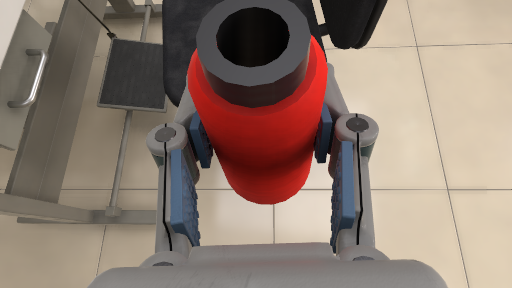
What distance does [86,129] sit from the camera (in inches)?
45.50

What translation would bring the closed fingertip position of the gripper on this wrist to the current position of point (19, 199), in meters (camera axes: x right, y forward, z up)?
(-0.581, 0.560, -0.156)

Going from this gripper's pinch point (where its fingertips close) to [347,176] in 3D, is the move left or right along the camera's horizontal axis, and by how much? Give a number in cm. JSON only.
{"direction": "right", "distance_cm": 2.5}

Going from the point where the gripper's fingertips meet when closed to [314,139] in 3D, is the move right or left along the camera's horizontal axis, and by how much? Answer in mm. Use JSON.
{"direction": "right", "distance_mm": 22}

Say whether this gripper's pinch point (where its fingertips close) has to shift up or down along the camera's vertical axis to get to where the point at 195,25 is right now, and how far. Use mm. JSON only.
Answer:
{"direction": "up", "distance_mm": 279}

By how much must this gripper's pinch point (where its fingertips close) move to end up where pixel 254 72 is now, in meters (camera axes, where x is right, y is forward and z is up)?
(-0.003, -0.063, -0.002)

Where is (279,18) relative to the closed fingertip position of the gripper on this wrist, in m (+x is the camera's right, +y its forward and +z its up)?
(0.004, -0.056, 0.015)

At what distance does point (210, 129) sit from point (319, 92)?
1.44 inches

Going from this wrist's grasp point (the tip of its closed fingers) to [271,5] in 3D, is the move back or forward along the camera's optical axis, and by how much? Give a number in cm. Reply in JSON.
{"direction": "back", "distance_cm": 5.6}

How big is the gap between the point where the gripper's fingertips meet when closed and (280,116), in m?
0.06

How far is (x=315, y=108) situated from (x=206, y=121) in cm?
3.4

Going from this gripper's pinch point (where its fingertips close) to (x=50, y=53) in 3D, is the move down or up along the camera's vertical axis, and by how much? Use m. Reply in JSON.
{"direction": "up", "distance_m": 0.265}

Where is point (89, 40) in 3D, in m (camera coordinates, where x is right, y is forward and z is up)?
(-0.629, 1.072, 0.391)

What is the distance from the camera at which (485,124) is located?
1054 millimetres

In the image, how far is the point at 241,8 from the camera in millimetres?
80

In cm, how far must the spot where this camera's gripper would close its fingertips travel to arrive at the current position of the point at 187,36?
64.4

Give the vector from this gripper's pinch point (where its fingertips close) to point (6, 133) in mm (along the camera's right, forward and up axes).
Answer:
(-356, 267, -5)

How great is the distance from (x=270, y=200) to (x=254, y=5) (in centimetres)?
11.3

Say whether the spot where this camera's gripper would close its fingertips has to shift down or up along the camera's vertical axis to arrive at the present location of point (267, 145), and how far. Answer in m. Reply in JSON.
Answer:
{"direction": "down", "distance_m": 0.020}

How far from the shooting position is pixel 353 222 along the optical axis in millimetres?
78
